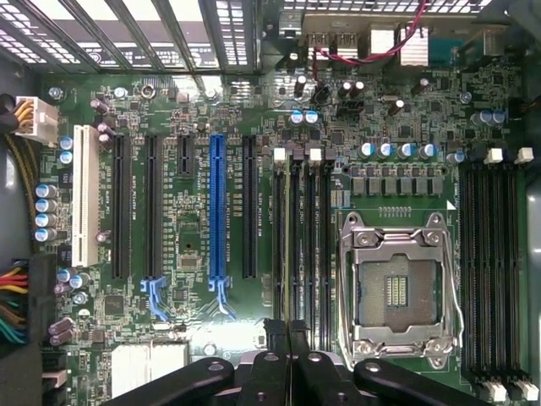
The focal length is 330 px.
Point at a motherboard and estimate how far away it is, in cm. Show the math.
Pixel: (284, 194)
Endpoints: (36, 236), (525, 230)
Size in pixels = sqrt((525 - 36)^2 + (236 - 230)^2) = 489 px
Real size ≈ 31.9 cm
Depth = focal length * real size / size in pixels = 330 * 31.9 / 489 = 21.5 cm
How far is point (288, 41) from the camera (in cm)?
20.9
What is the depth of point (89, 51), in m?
0.192
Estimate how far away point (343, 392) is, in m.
0.081
